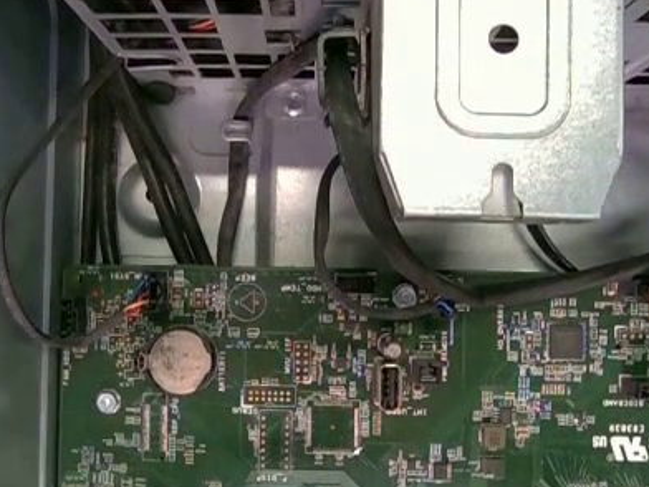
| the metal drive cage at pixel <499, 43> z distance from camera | 13 cm |
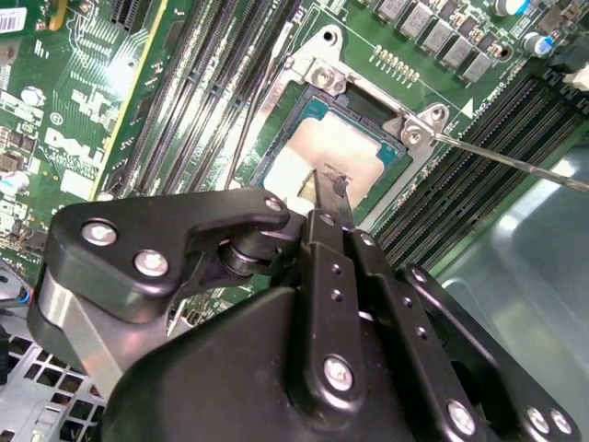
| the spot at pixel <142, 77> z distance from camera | 12 cm |
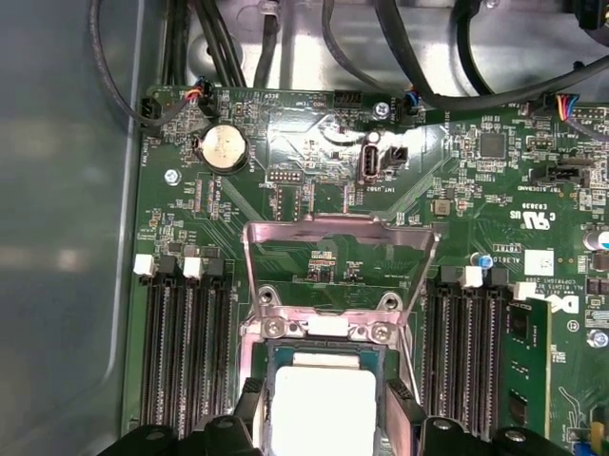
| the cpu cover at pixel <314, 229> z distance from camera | 17 cm |
